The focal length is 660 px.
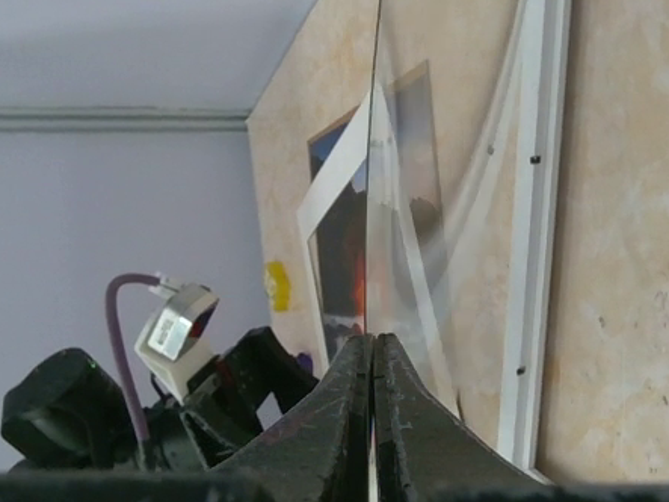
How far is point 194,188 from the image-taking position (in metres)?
1.100

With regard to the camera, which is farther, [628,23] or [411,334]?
[411,334]

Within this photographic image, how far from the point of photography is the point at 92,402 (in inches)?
17.89

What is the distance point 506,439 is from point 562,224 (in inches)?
5.62

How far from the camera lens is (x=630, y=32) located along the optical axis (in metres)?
0.326

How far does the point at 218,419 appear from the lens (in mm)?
444

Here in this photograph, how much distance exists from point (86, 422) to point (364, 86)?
1.274ft

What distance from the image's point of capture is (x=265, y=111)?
983mm

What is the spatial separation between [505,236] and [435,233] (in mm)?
94

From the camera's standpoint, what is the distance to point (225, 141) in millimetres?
1133

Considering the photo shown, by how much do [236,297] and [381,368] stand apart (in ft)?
3.229

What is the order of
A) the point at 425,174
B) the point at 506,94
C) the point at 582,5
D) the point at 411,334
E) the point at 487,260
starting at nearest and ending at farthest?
the point at 582,5 < the point at 506,94 < the point at 487,260 < the point at 425,174 < the point at 411,334

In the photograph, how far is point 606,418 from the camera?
0.360m

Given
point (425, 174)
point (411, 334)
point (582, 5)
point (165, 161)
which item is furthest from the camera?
point (165, 161)

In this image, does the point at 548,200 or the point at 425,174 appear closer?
the point at 548,200

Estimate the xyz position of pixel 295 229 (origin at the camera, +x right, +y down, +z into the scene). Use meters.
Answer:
(-0.051, -0.029, 0.888)

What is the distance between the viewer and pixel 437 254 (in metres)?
0.529

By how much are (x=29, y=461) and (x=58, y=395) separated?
6.0cm

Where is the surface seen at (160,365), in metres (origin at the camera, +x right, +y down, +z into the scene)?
(-0.115, 0.076, 0.448)

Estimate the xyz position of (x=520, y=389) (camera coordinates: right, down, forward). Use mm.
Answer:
(116, 86, 398)

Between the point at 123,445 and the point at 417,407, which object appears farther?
the point at 123,445

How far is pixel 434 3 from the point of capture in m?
0.507

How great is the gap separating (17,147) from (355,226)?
616 millimetres
